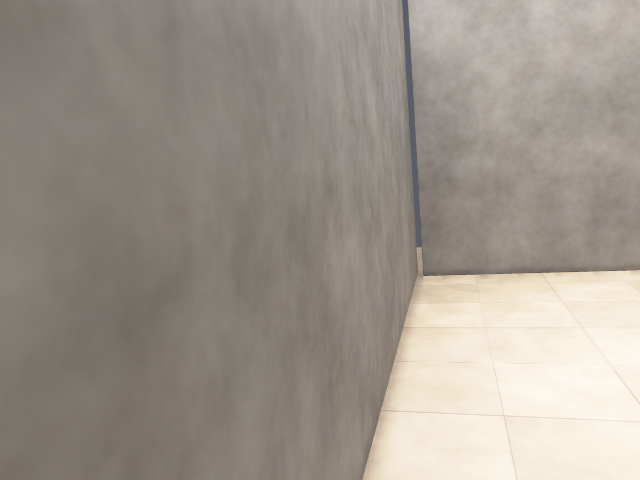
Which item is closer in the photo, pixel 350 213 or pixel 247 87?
pixel 247 87

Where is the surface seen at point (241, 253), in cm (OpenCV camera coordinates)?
(-7.2, 1.2, 45.9)

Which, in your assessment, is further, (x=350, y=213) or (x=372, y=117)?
(x=372, y=117)

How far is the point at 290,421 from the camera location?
569 millimetres

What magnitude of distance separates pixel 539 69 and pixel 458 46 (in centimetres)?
37.3

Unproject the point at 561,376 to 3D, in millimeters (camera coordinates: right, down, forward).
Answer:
(631, 356, 1305)

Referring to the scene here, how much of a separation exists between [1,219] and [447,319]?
1750 millimetres

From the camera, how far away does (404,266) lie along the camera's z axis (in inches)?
75.58

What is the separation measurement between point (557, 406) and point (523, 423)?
120 millimetres

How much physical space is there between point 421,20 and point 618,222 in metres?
1.288

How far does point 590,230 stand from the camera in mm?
2293

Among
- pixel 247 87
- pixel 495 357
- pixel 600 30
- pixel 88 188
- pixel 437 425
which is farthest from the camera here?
pixel 600 30

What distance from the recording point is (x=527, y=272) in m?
2.392

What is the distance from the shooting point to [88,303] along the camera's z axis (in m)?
0.266

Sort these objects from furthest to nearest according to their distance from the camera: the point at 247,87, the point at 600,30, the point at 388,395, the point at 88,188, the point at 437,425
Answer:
the point at 600,30
the point at 388,395
the point at 437,425
the point at 247,87
the point at 88,188

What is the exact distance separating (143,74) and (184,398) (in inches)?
8.74

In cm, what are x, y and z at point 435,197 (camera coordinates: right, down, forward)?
(56.4, -20.7, 244.0)

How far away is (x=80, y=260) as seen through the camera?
0.261m

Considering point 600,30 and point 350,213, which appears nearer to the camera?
point 350,213

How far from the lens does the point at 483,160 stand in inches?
92.81

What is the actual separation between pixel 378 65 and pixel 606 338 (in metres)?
1.076

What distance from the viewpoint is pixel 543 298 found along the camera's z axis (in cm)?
198.1

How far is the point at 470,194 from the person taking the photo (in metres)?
2.397
